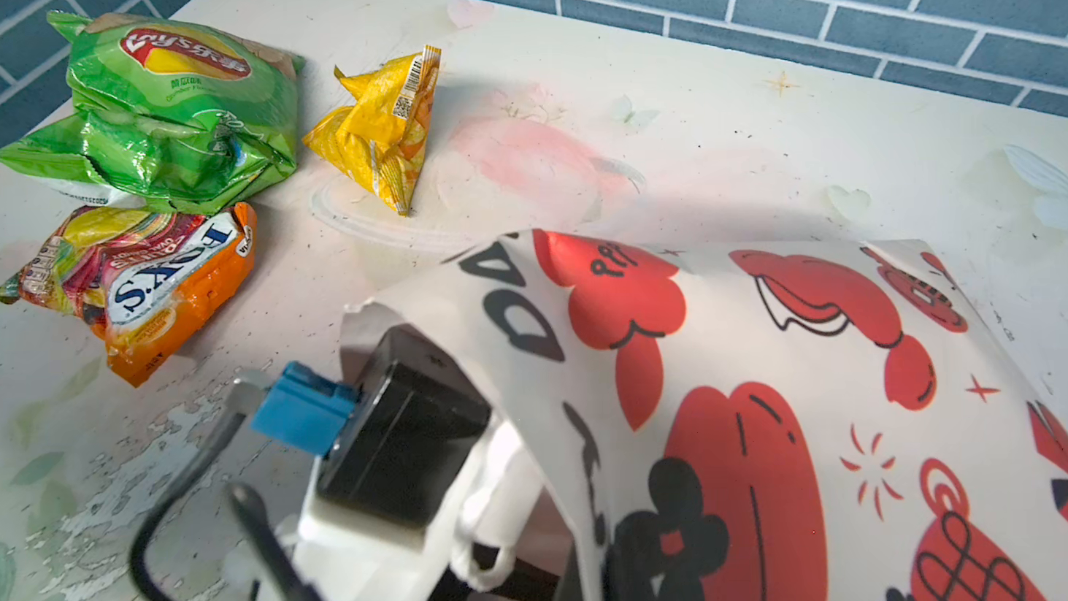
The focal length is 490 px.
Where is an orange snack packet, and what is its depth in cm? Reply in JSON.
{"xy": [141, 272], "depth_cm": 31.0}
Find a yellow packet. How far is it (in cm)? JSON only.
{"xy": [370, 137], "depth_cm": 35.8}
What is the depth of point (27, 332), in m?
0.345
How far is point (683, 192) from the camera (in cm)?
39.7
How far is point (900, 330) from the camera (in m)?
0.184
